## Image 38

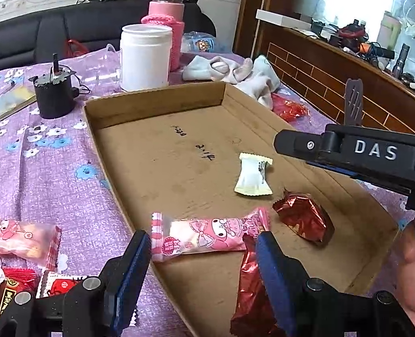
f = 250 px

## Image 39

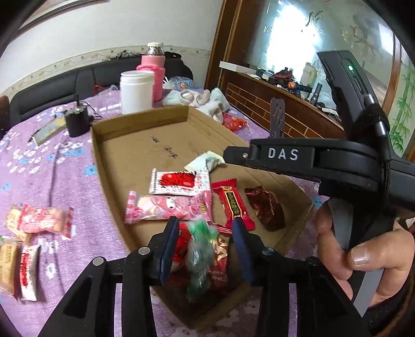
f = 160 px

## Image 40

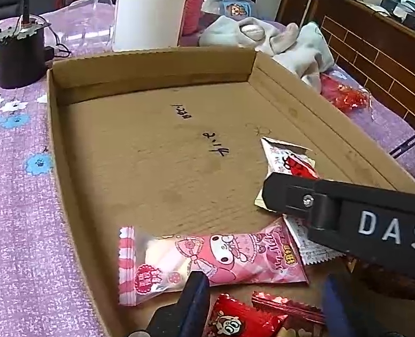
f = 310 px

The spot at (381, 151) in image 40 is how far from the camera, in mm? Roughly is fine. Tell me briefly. Estimated at 209 mm.
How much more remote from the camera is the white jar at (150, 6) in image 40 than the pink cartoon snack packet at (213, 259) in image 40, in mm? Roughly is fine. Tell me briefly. Just about 165 mm.
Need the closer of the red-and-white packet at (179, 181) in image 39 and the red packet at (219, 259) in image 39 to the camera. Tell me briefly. That would be the red packet.
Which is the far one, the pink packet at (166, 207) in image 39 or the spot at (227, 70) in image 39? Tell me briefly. Looks like the spot at (227, 70) in image 39.
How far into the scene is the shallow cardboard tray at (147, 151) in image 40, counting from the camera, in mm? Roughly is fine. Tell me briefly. Roughly 215 mm.
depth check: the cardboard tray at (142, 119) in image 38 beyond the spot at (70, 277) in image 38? Yes
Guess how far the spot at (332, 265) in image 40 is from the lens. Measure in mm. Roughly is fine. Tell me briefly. It's about 162 mm away.
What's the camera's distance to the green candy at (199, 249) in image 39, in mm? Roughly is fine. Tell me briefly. Around 118 mm.
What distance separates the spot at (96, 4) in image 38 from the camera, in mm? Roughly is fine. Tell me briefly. Looks like 1067 mm.
